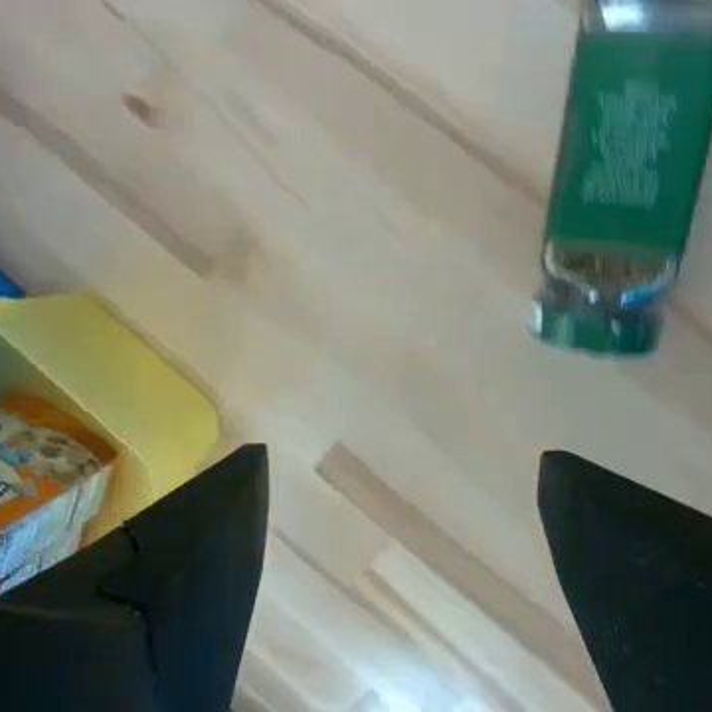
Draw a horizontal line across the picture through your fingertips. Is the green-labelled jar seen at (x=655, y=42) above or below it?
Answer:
above
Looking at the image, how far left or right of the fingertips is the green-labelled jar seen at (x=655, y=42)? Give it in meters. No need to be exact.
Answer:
right 0.08 metres
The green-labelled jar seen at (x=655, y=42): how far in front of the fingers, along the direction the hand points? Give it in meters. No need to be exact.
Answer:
0.10 metres
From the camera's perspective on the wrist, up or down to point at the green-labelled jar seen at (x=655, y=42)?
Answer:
up
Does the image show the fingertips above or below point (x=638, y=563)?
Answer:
above
